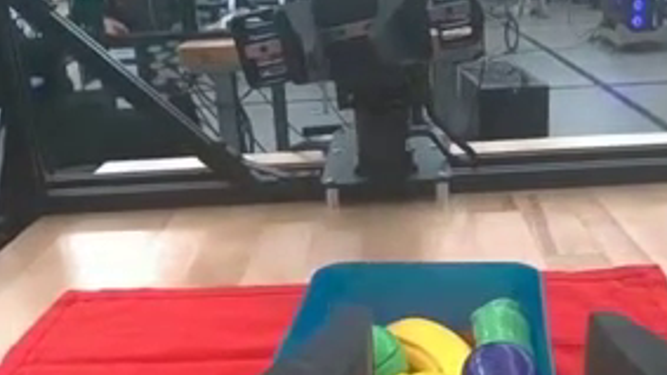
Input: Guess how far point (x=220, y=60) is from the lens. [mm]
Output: It's 1917 mm away.
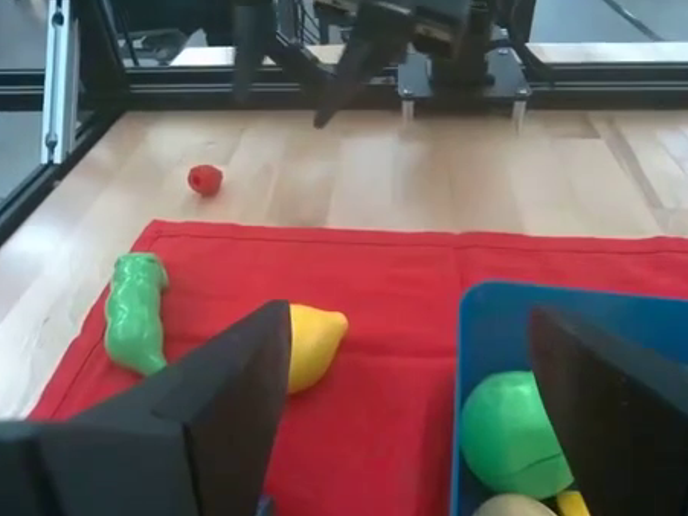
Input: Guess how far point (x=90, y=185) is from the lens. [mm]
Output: It's 413 mm away.
